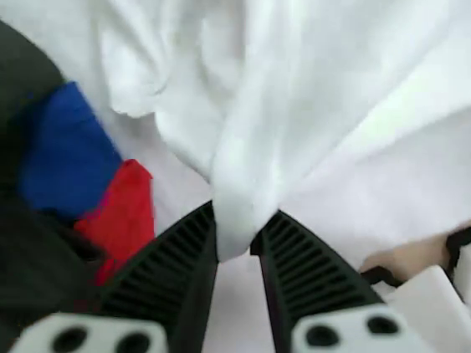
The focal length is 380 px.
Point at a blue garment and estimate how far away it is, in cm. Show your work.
Position in the image: (72, 161)
Edge pixels: (30, 109), (91, 209)
Size in pixels = sqrt((91 - 30)**2 + (209 - 109)**2) = 117 px
True size ~ 5.2 cm
Distance = focal length * true size / size in pixels = 380 * 5.2 / 117 = 16.9 cm
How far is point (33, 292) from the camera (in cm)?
16.1
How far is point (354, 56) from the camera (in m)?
0.147
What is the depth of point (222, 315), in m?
0.229
